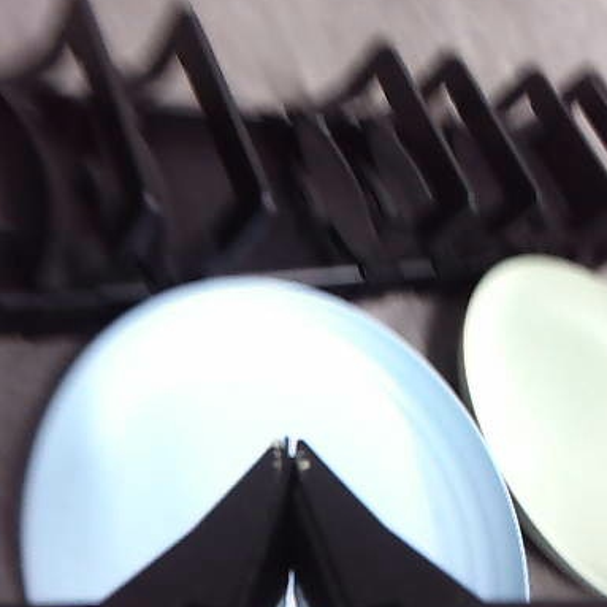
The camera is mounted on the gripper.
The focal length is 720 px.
How far across, left or right, is the blue plate @ x=246, y=430 from the jaws?
Answer:
Left by 2 cm
Measured only along the gripper's pointing direction, how far away from the fingertips is the blue plate @ x=246, y=430?
Answer:
~16 cm
